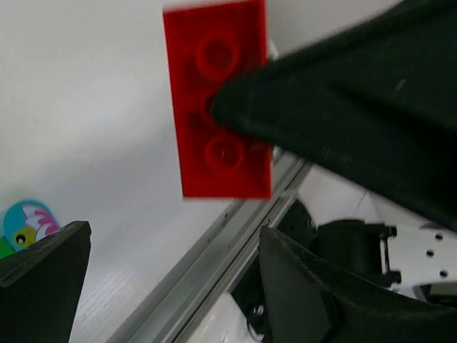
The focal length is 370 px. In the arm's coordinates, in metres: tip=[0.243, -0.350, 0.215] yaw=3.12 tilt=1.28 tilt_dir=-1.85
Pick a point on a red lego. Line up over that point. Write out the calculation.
Red lego: pixel (215, 42)
Going straight down, the gripper lands at: (17, 267)
Error right in the image: about -0.023 m (measured in the arm's xy plane; from this camera angle, the point appears right of the landing spot)
Error up in the image: about 0.051 m
Image right, in the arm's axes = (cos(yaw), sin(yaw)) = (cos(3.12), sin(3.12)) = (-1.000, 0.022)
Image up, in the arm's axes = (-sin(yaw), cos(yaw)) = (-0.022, -1.000)
Move = error right * image right + error up * image up = -0.023 * (-1.000, 0.022) + 0.051 * (-0.022, -1.000) = (0.022, -0.052) m
Goal = tip + move = (0.243, -0.350) + (0.022, -0.052) = (0.265, -0.402) m
Length of the move = sqrt(0.022^2 + (-0.052)^2) = 0.056 m
Lined up before moving (within 0.02 m)? 0.056 >= 0.02, so no
